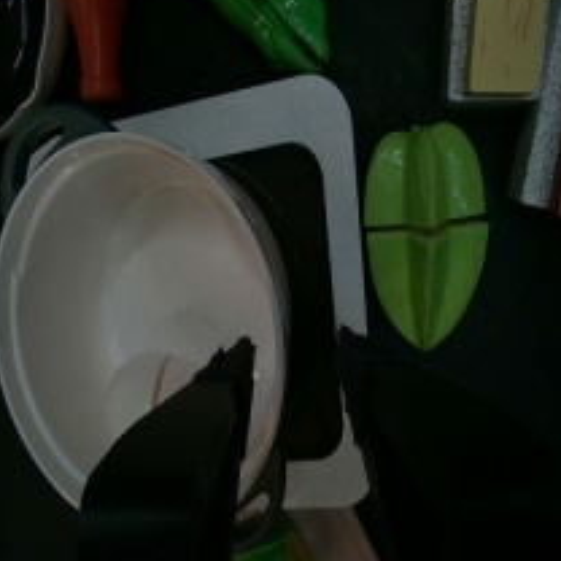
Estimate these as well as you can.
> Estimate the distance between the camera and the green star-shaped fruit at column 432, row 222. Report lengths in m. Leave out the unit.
0.144
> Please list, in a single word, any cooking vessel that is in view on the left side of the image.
Pot
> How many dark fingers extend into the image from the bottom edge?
Two dark fingers.
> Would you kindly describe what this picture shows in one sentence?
The picture shows a pale, empty pot resting on a grey and black square surface, with a green fruit-like object to its right and several other items around it.
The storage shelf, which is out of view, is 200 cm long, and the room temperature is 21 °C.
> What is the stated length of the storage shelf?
The storage shelf is stated to be 200 cm long.
